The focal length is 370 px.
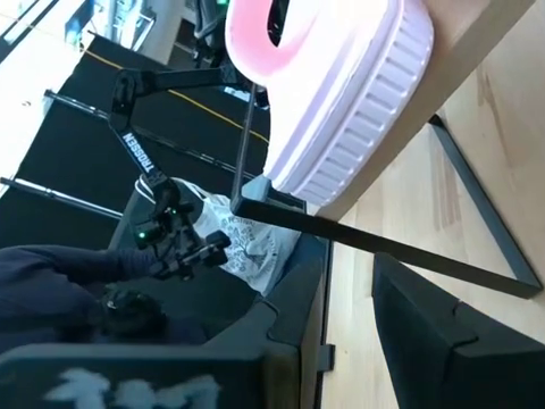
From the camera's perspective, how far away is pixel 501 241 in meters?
0.23

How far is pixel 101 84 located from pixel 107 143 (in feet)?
1.23

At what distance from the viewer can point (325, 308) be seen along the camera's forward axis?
1.385 ft

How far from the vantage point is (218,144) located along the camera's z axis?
2.50m

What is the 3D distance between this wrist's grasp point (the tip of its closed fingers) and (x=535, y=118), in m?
0.23

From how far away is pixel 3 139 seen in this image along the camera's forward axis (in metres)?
2.63

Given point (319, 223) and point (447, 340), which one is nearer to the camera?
point (447, 340)

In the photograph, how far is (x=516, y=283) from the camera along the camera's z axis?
0.632ft

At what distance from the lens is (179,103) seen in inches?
97.12

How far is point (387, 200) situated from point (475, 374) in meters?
0.34

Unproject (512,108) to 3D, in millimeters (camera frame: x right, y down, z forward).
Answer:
(183, -73, 263)

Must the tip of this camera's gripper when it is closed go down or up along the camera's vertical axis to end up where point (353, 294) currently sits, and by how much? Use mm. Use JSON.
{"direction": "down", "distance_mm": 76}

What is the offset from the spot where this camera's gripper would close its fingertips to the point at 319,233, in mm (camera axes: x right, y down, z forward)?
(0, -6, 56)

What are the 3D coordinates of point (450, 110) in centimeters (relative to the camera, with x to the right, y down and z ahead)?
(16.9, -8.9, 33.4)

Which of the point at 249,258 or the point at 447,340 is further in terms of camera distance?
the point at 249,258

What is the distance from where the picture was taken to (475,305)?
0.776 feet

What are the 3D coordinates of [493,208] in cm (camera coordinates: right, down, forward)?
(15.9, 0.3, 25.0)

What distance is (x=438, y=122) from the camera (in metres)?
0.34

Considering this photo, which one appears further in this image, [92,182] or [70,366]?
[92,182]

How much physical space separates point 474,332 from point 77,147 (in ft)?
7.82

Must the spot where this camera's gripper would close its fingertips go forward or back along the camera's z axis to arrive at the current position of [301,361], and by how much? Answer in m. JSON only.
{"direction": "back", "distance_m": 0.047}

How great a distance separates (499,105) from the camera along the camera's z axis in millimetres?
277

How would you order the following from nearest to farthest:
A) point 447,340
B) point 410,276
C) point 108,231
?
point 447,340 < point 410,276 < point 108,231

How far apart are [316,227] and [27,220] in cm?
217.9

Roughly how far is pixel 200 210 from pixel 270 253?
0.29 metres

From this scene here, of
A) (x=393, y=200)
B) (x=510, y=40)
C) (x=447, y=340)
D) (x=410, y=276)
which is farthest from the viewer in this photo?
(x=393, y=200)
